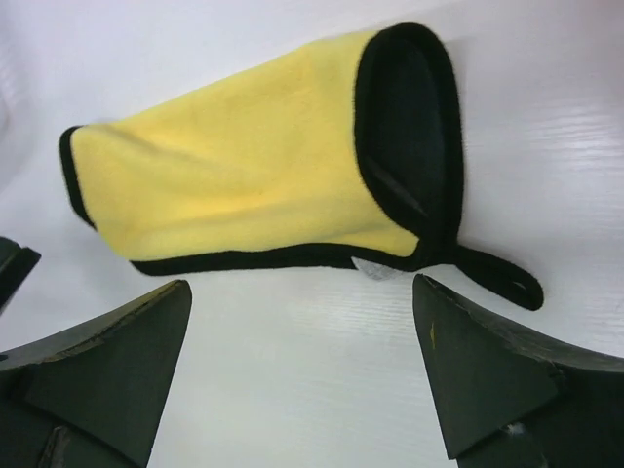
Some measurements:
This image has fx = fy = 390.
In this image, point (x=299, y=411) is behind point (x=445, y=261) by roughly 6.5 centimeters.
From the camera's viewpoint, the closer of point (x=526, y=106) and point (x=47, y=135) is point (x=526, y=106).
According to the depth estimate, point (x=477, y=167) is 19.3 centimeters from the camera.
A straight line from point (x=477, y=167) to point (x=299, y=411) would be 20.0 centimeters long.
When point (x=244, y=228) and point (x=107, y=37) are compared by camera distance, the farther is point (x=107, y=37).
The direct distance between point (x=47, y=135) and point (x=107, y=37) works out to 12.4 centimeters.
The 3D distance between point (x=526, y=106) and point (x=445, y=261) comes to 8.4 centimeters.
